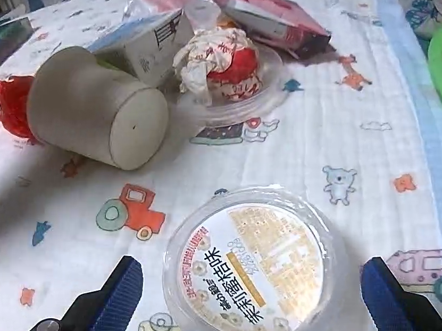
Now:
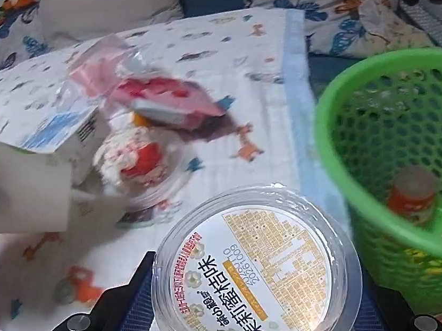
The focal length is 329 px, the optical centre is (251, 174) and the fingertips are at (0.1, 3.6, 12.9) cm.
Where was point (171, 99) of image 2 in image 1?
[272, 7]
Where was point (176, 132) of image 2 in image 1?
[272, 48]
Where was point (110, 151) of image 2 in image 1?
[197, 49]
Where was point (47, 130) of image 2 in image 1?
[114, 34]
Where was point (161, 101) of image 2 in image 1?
[262, 6]
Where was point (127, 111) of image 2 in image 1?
[217, 17]
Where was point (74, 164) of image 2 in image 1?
[145, 67]
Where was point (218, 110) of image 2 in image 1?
[324, 30]
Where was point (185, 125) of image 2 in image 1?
[284, 42]
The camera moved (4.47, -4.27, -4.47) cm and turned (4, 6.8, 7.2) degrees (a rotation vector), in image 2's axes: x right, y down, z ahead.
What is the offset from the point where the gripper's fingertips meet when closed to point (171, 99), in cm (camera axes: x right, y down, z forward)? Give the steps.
Match in image 1: (272, 7)
Lens distortion: too large to triangulate
Depth ≈ 27.4 cm
Right of the camera ≈ -6.9 cm
Down from the camera ≈ -6.5 cm
Offset = (right, down, depth) - fingertips = (-6.9, -6.5, 27.4) - (0.1, 3.6, 12.9) = (-7.0, -10.1, 14.5) cm
Between the fingers? no
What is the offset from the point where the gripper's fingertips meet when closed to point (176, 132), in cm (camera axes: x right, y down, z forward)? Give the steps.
Match in image 1: (272, 48)
Lens distortion: small
Corrected for the turn = (272, 48) rotated by (-4, -6.8, -7.2) degrees = (219, 74)
Disparity in y = 74 - 132 = -58 px
Pixels from centre = 74 - 174 = -100 px
Depth = (focal length × move down - pixels from centre × move ahead) / disparity = (329 × (-4.27) - (-100) × (-4.47)) / (-58) = (-1404.83 - 447) / (-58) = -1851.83 / (-58) = 31.9 cm
Right of the camera ≈ -7.4 cm
Down from the camera ≈ -4.2 cm
Offset = (right, down, depth) - fingertips = (-7.4, -4.2, 31.9) - (0.1, 3.6, 12.9) = (-7.5, -7.8, 19.0) cm
Between the fingers? no
